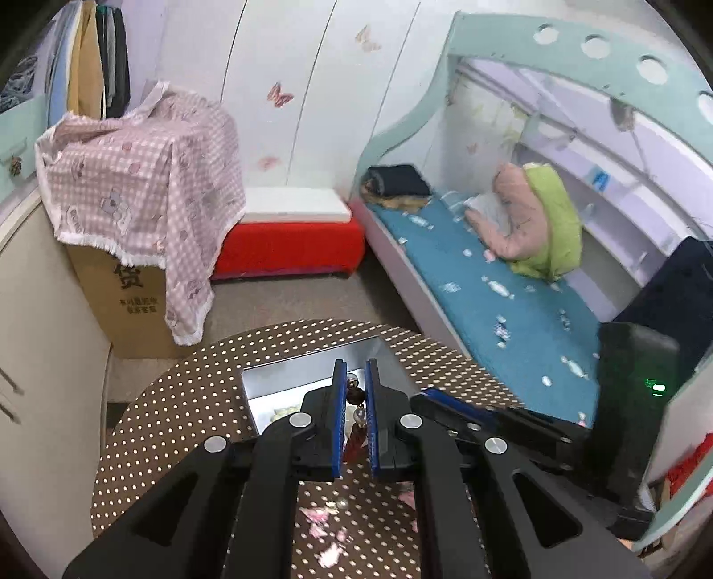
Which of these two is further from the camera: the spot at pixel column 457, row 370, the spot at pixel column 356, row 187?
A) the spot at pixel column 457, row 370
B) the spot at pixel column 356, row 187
B
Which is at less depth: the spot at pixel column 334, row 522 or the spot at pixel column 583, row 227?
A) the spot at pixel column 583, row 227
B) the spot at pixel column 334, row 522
B
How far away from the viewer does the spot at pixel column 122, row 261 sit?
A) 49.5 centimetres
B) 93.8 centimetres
A
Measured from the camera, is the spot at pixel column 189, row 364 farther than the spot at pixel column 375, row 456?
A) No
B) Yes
B
